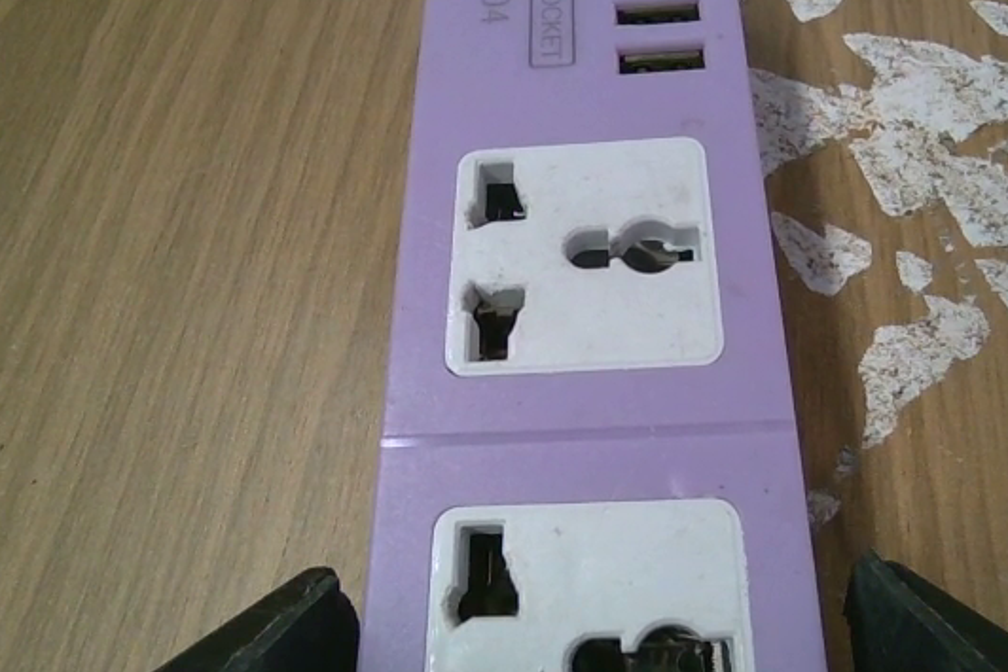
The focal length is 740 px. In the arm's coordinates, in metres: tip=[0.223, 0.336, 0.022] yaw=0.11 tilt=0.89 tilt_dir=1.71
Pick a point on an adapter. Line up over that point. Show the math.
Adapter: at (590, 629)
Spot straight below the gripper: (603, 607)
Error right in the image ≈ 0.000 m
Error up in the image ≈ -0.004 m
Image right, in the arm's axes = (cos(yaw), sin(yaw)) = (cos(0.11), sin(0.11)) = (0.994, 0.110)
Image up, in the arm's axes = (-sin(yaw), cos(yaw)) = (-0.110, 0.994)
Move = error right × image right + error up × image up = 0.000 × (0.994, 0.110) + (-0.004) × (-0.110, 0.994) = (0.000, -0.004) m
New position = tip + move = (0.223, 0.336) + (0.000, -0.004) = (0.223, 0.332) m
Length of the move = √(0.000² + (-0.004)²) = 0.004 m
Lined up already (within 0.02 m)? 0.004 < 0.02, so yes
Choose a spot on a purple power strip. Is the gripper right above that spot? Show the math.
Purple power strip: at (531, 76)
Spot straight below the gripper: (603, 607)
Error right in the image ≈ -0.009 m
Error up in the image ≈ 0.072 m
Image right, in the arm's axes = (cos(yaw), sin(yaw)) = (cos(0.11), sin(0.11)) = (0.994, 0.110)
Image up, in the arm's axes = (-sin(yaw), cos(yaw)) = (-0.110, 0.994)
Move = error right × image right + error up × image up = -0.009 × (0.994, 0.110) + 0.072 × (-0.110, 0.994) = (-0.017, 0.071) m
New position = tip + move = (0.223, 0.336) + (-0.017, 0.071) = (0.206, 0.407) m
Length of the move = √((-0.017)² + 0.071²) = 0.073 m
Lined up (within 0.02 m)? 0.073 ≥ 0.02, so no
